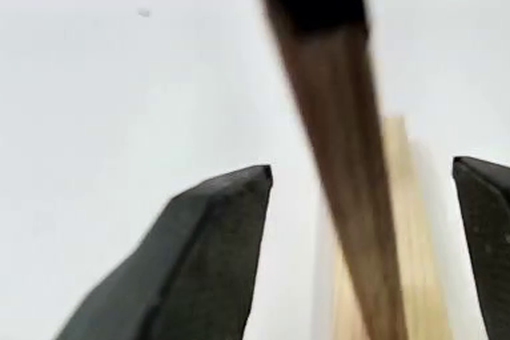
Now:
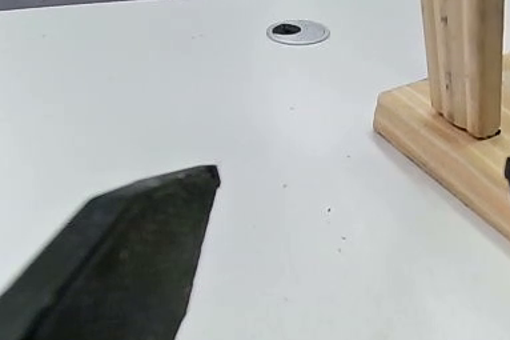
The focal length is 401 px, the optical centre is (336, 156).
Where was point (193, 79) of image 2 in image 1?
[491, 73]
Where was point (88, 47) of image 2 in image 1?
[375, 30]
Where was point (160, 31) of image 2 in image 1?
[437, 18]
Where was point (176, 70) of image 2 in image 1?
[469, 61]
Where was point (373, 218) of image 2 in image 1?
out of view
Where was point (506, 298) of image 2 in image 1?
out of view
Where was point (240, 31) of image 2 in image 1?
out of view
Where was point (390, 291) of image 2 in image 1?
out of view
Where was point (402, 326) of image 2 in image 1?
out of view
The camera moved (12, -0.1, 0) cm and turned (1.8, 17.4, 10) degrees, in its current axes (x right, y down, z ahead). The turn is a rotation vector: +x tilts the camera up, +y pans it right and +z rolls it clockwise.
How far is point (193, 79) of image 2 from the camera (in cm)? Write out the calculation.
In image 1: (491, 73)
Lens distortion: small
With the camera's turn undone = (491, 73) rotated by (-1.8, -17.4, -10) degrees = (348, 77)
Parallax in x = 348 - 193 = 155 px
Pixels from centre = 348 - 336 = 12 px
Depth = (focal length * move right - pixels from centre * move ahead) / parallax = (401 * 12 - 12 * 0) / 155 = (4812 - 0) / 155 = 4812 / 155 = 31.0 cm
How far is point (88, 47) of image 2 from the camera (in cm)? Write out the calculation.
In image 1: (375, 30)
Lens distortion: small
With the camera's turn undone = (375, 30) rotated by (-1.8, -17.4, -10) degrees = (231, 47)
Parallax in x = 231 - 88 = 143 px
Pixels from centre = 231 - 336 = -105 px
Depth = (focal length * move right - pixels from centre * move ahead) / parallax = (401 * 12 - (-105) * 0) / 143 = (4812 - 0) / 143 = 4812 / 143 = 33.7 cm
